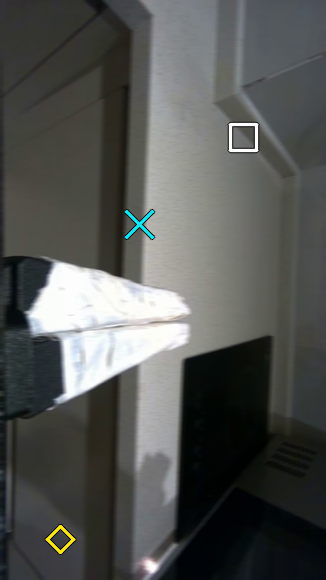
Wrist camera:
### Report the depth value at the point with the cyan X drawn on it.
~0.419 m

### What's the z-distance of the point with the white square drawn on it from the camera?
~0.652 m

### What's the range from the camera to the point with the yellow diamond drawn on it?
~0.565 m

